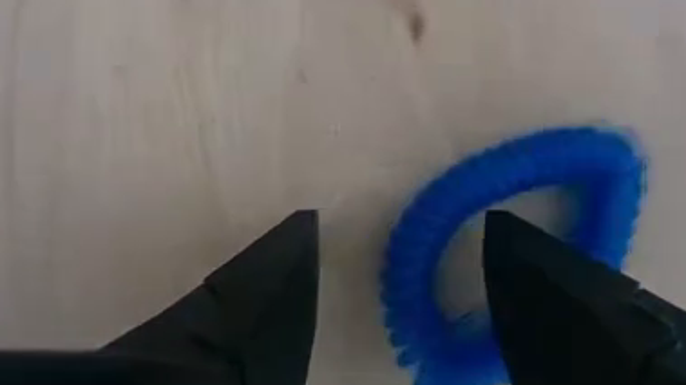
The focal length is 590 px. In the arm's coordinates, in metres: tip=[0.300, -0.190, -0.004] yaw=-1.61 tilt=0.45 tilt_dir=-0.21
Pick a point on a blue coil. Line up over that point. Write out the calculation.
Blue coil: at (587, 159)
Where the gripper would land: (399, 237)
Gap right in the picture ≈ 0.035 m
Gap up in the picture ≈ 0.014 m
Picture right, in the arm's axes = (cos(yaw), sin(yaw)) = (cos(-1.61), sin(-1.61)) = (-0.039, -0.999)
Picture up, in the arm's axes = (-sin(yaw), cos(yaw)) = (0.999, -0.039)
Move = gap right × picture right + gap up × picture up = 0.035 × (-0.039, -0.999) + 0.014 × (0.999, -0.039) = (0.013, -0.036) m
Target = tip + move = (0.300, -0.190) + (0.013, -0.036) = (0.313, -0.226) m
Distance to move = √(0.013² + (-0.036)²) = 0.038 m
Already lined up (within 0.02 m)? 0.038 ≥ 0.02, so no
